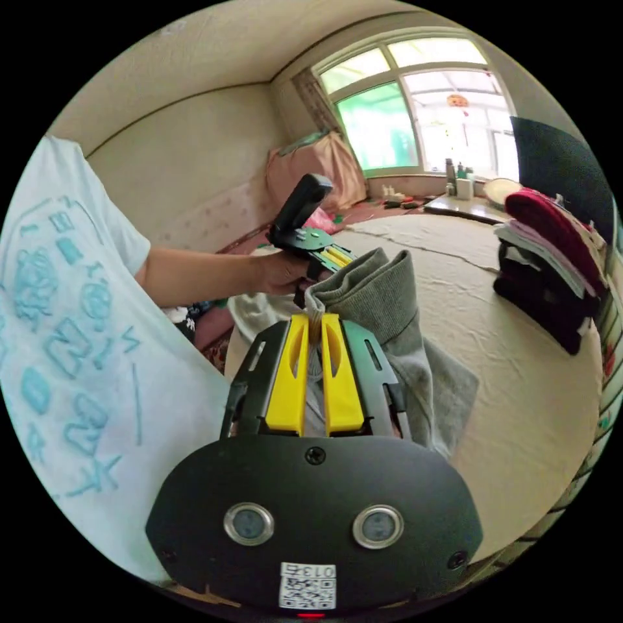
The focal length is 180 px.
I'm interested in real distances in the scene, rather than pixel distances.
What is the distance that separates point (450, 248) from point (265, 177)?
249.9 centimetres

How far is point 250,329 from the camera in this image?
52.8cm

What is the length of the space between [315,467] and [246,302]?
0.614m

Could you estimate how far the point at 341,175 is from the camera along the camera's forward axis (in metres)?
1.564

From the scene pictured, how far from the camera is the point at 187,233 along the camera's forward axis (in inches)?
73.78

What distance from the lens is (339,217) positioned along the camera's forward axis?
152.1 cm

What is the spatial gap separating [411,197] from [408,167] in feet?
1.383

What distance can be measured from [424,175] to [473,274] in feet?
4.969

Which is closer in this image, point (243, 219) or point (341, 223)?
point (341, 223)

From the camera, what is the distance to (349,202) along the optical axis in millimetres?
1710

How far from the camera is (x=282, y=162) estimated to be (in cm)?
175.0

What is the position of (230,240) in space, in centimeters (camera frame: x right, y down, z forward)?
(-114.7, -104.2, 222.4)

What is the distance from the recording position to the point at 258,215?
89.19 inches

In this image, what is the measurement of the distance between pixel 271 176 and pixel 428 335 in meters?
2.590

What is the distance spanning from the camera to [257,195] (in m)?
2.113

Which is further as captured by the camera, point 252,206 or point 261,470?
point 252,206

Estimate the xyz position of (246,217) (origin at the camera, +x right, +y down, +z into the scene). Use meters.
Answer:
(-0.915, -1.363, 2.190)

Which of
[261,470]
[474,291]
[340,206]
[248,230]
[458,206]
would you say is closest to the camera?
[261,470]

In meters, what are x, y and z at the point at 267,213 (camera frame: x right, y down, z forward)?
(-0.653, -1.470, 2.308)

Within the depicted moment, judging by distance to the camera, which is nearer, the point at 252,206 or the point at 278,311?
the point at 278,311

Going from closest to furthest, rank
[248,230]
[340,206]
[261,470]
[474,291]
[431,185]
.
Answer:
[261,470], [474,291], [431,185], [340,206], [248,230]

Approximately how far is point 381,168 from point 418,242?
1.640 metres

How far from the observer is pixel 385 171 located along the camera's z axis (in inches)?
60.88
